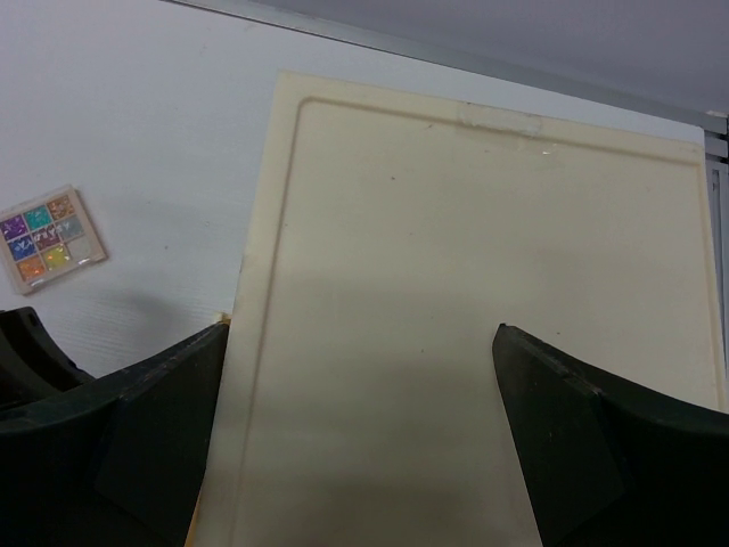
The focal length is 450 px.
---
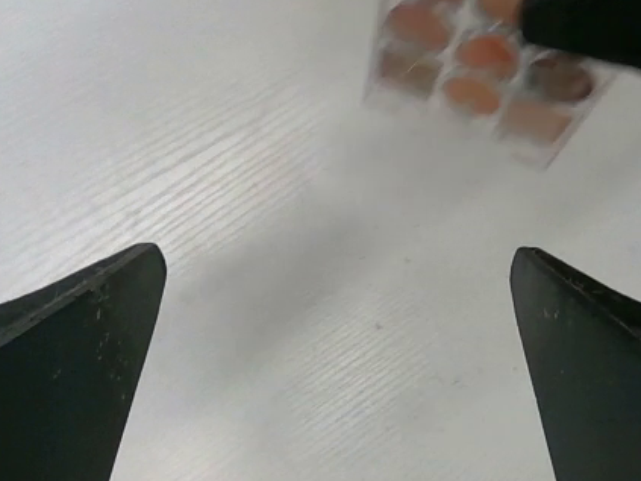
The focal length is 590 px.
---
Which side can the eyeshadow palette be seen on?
right

